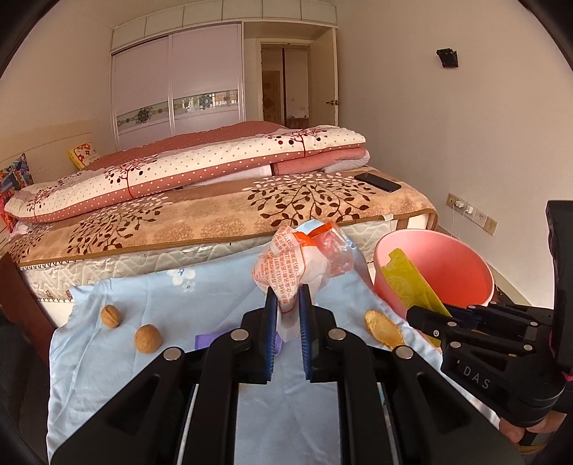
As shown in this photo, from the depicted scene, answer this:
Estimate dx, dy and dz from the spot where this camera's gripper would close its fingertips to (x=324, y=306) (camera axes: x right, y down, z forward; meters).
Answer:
(0.050, 0.060, 0.152)

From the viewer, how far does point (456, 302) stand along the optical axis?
12.86 inches

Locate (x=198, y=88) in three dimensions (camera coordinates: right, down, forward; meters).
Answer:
(-1.038, -1.734, 2.007)

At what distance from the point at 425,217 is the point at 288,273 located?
657 mm

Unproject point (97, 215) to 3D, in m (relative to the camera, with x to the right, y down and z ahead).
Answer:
(-0.660, -0.071, 0.554)

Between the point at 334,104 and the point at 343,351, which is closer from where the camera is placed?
the point at 343,351

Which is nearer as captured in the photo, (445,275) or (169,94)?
(445,275)

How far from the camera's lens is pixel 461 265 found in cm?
32.4

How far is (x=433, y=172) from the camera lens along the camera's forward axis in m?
1.269

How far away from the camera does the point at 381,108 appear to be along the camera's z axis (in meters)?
1.634

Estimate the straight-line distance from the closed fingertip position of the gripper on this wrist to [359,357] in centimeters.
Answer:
7.3

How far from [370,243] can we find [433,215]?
237mm

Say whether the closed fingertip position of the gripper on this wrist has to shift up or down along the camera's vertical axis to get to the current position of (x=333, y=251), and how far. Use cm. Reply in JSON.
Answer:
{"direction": "up", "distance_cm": 2.5}

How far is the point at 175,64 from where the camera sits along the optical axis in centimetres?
175.7

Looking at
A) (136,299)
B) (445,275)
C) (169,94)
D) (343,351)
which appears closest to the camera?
(343,351)

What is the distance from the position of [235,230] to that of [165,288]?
0.227m

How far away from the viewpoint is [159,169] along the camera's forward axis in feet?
1.996

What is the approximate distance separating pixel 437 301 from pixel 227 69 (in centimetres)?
283.1

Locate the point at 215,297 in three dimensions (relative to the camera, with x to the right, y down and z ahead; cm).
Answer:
(-10.3, 8.9, 29.8)

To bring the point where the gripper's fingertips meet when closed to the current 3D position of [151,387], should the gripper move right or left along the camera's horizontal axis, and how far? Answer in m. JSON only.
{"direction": "left", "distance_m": 0.042}

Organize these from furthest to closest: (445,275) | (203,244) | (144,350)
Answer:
(203,244) → (445,275) → (144,350)

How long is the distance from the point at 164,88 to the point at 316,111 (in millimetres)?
2142

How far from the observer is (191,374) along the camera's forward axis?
6.1cm

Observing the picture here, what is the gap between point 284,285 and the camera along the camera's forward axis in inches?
4.36

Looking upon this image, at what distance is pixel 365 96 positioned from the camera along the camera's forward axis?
5.947 feet

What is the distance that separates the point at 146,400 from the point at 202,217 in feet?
1.651

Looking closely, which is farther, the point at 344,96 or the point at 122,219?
the point at 344,96
